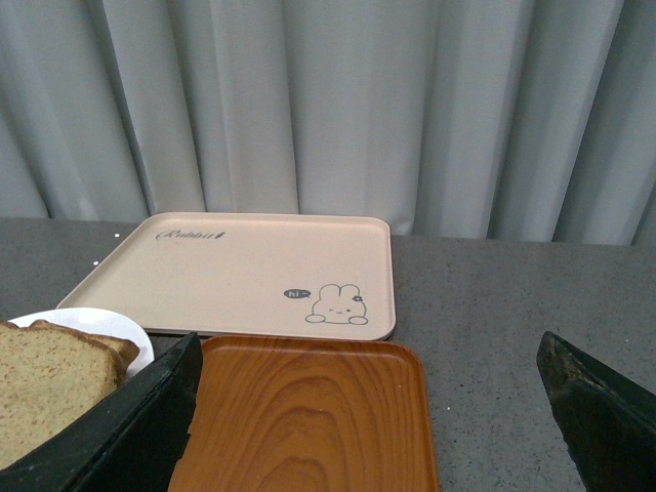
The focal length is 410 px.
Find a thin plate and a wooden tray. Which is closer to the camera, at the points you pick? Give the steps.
Thin plate: at (208, 274), depth ≈ 53.1 cm
Wooden tray: at (297, 414), depth ≈ 34.9 cm
Comparison: 34.9 < 53.1
Answer: wooden tray
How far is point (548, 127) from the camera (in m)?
0.538
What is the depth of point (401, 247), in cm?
58.1
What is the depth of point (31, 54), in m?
0.520
